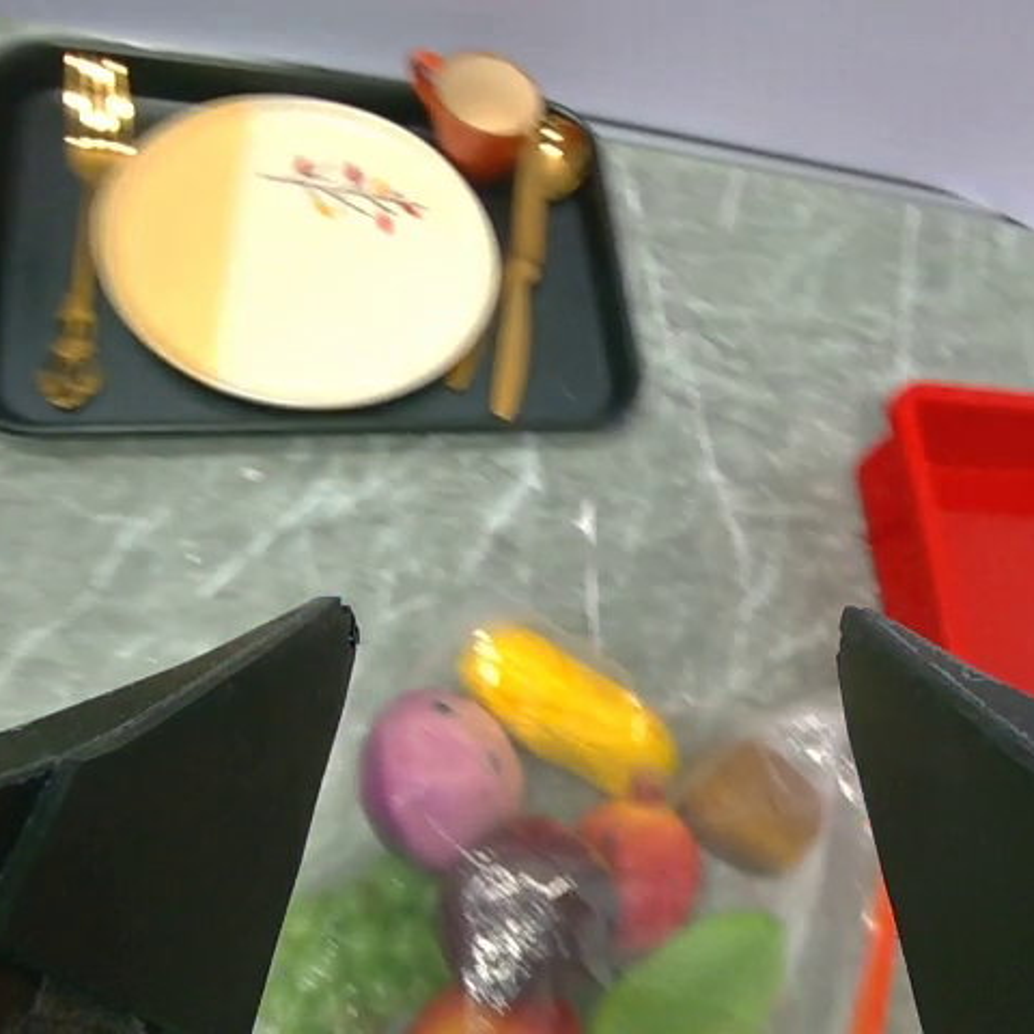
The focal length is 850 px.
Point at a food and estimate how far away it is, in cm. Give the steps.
Position in the image: (442, 780)
Endpoints: (371, 821), (499, 724)
Size in the image = √((499 − 371)² + (821 − 724)²) = 161 px
Actual size ≈ 6.5 cm
Depth = focal length × actual size / size in the image = 850 × 6.5 / 161 = 34.3 cm
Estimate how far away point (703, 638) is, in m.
0.47
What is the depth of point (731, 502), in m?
0.51
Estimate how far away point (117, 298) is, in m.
0.43
